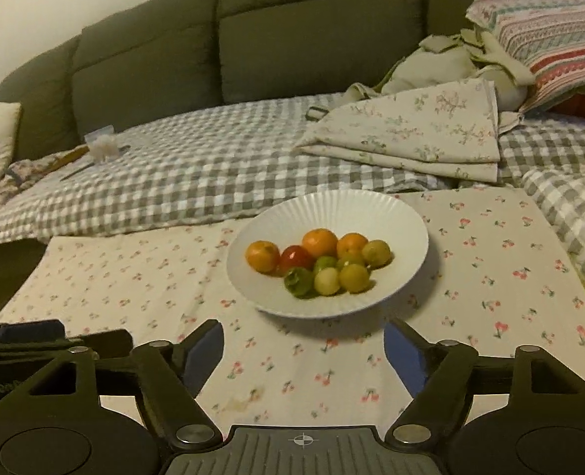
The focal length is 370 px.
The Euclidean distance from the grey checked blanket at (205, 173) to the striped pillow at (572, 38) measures 68.3 centimetres.
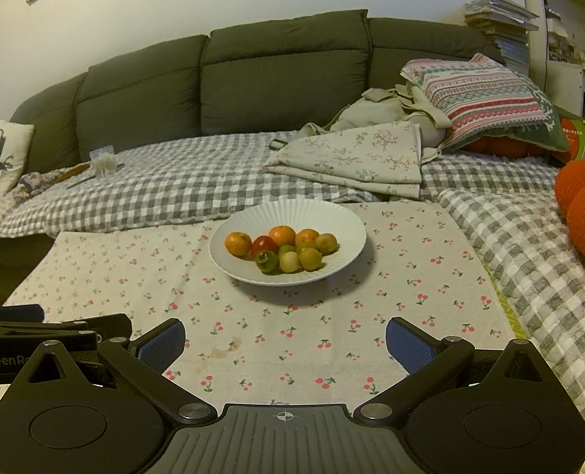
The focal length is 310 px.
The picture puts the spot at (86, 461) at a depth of 3.4 centimetres.
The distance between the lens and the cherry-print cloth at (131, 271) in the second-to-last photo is 49.5 centimetres.
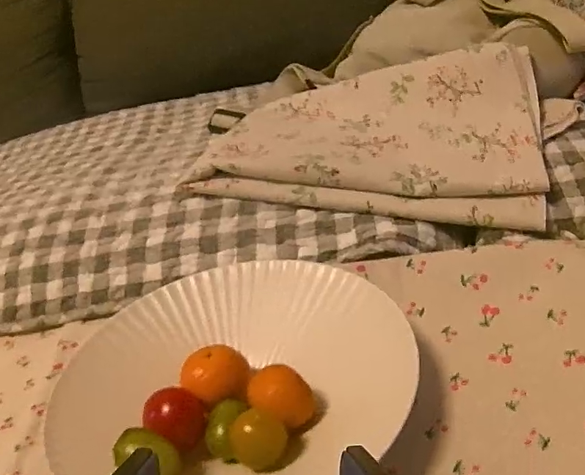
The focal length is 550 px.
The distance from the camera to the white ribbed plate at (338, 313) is 33.0 centimetres.
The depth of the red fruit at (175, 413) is 27.3 centimetres.
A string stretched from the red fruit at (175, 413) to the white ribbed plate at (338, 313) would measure 11.6 centimetres.
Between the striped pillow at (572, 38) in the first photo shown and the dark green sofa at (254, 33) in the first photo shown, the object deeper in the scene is the dark green sofa.
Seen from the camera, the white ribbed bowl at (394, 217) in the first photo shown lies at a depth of 40.9 centimetres.
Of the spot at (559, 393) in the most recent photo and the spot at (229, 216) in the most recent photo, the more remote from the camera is the spot at (229, 216) in the most recent photo.
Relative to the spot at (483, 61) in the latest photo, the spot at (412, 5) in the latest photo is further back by 21.4 centimetres.
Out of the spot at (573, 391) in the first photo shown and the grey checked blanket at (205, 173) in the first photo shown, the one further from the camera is the grey checked blanket at (205, 173) in the first photo shown.
